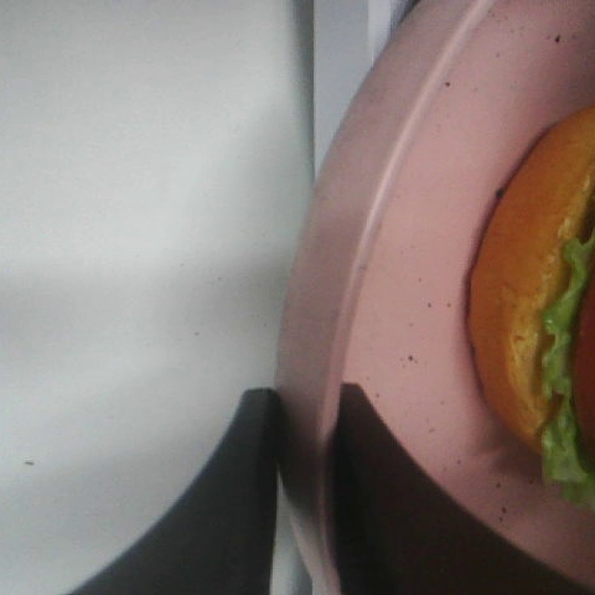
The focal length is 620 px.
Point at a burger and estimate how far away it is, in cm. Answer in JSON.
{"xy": [578, 315], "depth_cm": 15.4}
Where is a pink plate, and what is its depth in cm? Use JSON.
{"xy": [476, 74], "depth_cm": 14.2}
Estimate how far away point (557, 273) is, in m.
0.15
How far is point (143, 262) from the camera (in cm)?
19.4
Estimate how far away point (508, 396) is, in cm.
16.2
